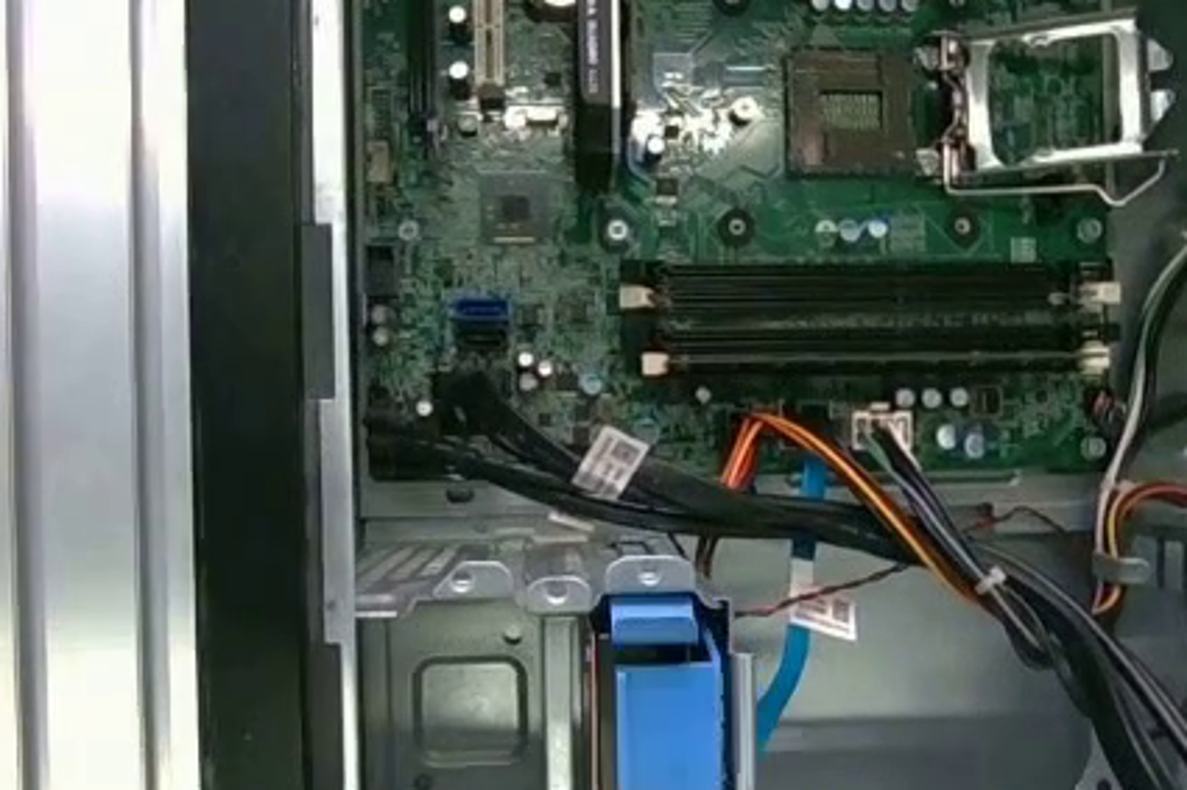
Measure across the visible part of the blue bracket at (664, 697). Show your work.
True size ≈ 2.1 cm
Endpoints: (616, 700), (722, 695)
Apparent size = √((722 − 616)² + (700 − 695)²) = 106 px
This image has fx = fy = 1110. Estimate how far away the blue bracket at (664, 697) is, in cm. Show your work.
Distance from the camera = focal length × true size ÷ apparent size = 1110 × 2.1 ÷ 106 = 22.0 cm
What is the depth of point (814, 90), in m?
0.36
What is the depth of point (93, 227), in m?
0.36
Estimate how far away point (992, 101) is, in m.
0.36
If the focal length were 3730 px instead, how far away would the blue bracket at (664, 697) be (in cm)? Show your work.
Distance from the camera = focal length × true size ÷ apparent size = 3730 × 2.1 ÷ 106 = 73.9 cm
